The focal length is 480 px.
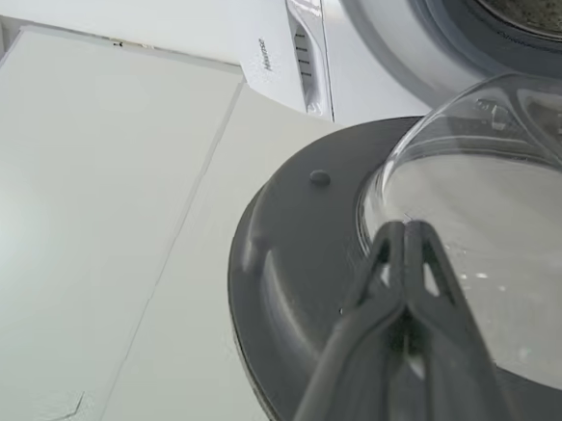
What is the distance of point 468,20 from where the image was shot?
0.463 meters

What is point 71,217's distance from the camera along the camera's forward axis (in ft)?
4.772

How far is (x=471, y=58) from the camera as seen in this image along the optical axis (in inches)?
19.28

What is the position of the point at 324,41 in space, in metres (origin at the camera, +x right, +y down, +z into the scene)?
(0.046, -0.183, 0.518)

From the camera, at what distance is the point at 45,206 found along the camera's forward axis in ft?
4.852

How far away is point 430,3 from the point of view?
446 millimetres

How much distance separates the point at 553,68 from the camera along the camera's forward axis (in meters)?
0.475

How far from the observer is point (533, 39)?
47.8 cm

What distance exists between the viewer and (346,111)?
0.604m

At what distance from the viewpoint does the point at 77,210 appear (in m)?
1.455

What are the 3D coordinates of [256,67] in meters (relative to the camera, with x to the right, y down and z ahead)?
(-0.028, -0.176, 0.609)

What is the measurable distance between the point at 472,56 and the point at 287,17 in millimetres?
202

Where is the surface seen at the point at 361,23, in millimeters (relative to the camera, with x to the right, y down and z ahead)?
(82, -194, 485)
